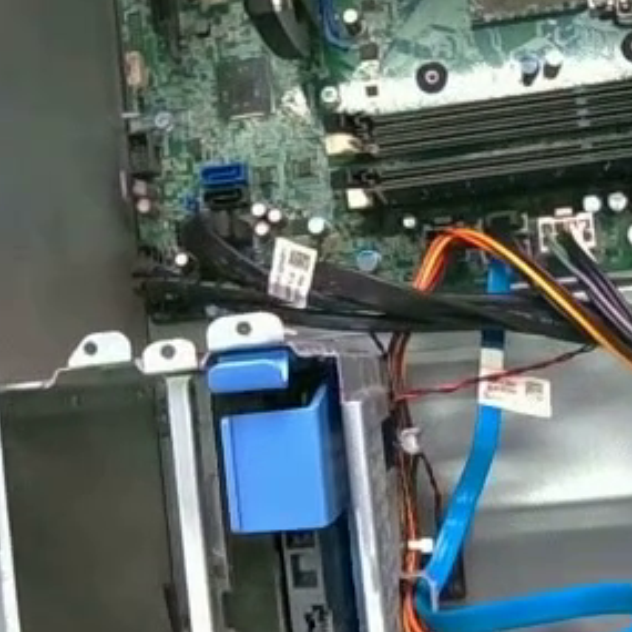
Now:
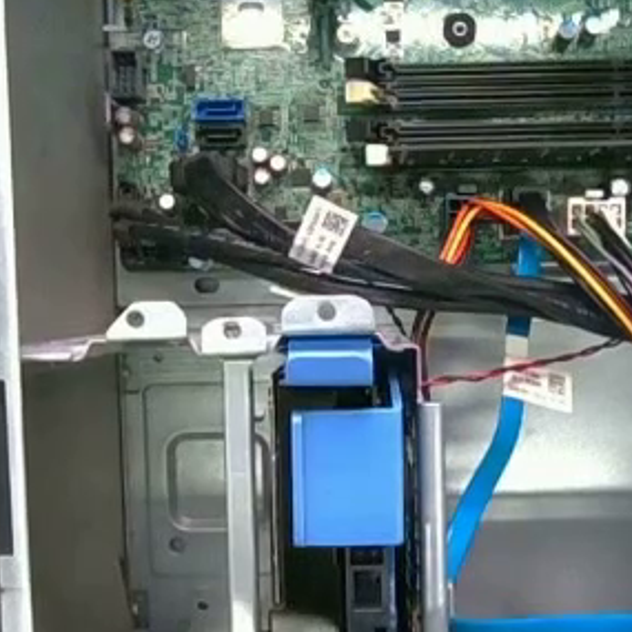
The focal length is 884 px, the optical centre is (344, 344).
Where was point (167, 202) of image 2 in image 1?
[182, 260]
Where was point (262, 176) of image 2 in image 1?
[262, 228]
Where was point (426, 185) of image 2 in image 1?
[409, 220]
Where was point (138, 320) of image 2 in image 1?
[92, 349]
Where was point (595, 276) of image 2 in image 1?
[553, 285]
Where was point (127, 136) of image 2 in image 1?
[144, 206]
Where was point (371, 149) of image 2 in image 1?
[351, 193]
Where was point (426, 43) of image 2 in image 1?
[402, 93]
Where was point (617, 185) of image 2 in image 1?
[589, 201]
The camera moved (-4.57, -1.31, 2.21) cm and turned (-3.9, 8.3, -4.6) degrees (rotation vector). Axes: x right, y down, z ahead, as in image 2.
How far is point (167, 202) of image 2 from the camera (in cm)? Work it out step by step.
Same point in image 1: (182, 260)
Lens distortion: small
Without the rotation = (182, 260) rotated by (3.9, -8.3, 4.6) degrees = (53, 176)
Disparity in x = 53 − 167 = -114 px
Pixels from centre = 53 − 344 = -291 px
Depth = (focal length × move right − pixels from centre × move ahead) / disparity = (884 × (-4.57) − (-291) × 2.21) / (-114) = (-4039.88 − (-643.11)) / (-114) = -3396.77 / (-114) = 29.8 cm
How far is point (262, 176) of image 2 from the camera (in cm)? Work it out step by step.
Same point in image 1: (262, 228)
Lens distortion: small
Without the rotation = (262, 228) rotated by (3.9, -8.3, 4.6) degrees = (141, 151)
Disparity in x = 141 − 262 = -121 px
Pixels from centre = 141 − 344 = -203 px
Depth = (focal length × move right − pixels from centre × move ahead) / disparity = (884 × (-4.57) − (-203) × 2.21) / (-121) = (-4039.88 − (-448.63)) / (-121) = -3591.25 / (-121) = 29.7 cm
